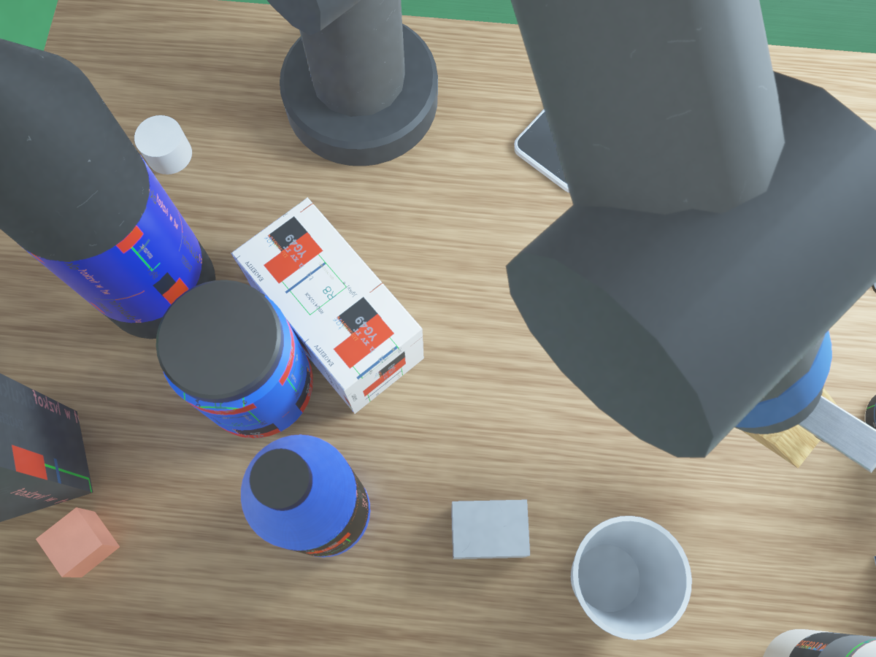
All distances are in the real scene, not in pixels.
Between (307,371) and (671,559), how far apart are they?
0.274m

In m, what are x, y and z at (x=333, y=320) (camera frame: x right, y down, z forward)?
(-0.070, -0.006, 0.549)

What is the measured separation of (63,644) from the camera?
0.557m

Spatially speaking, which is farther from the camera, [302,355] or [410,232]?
[410,232]

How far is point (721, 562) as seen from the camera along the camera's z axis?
575mm

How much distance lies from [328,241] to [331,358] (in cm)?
8.4

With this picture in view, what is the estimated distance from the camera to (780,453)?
483mm

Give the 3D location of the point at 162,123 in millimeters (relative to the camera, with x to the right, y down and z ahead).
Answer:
(-218, -162, 647)

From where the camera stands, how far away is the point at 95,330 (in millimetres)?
625

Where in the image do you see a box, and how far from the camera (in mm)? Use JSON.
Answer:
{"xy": [332, 304], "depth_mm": 552}

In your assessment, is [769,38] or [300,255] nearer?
[300,255]

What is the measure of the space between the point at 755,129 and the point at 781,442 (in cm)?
26.6

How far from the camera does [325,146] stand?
0.644m

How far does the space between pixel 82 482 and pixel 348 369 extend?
21.0cm

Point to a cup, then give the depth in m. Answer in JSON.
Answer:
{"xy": [631, 577], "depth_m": 0.568}

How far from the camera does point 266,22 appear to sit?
2.329 feet

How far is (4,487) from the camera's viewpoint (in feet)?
1.648

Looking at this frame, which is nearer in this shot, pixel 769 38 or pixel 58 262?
pixel 58 262

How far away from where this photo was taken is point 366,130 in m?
0.638
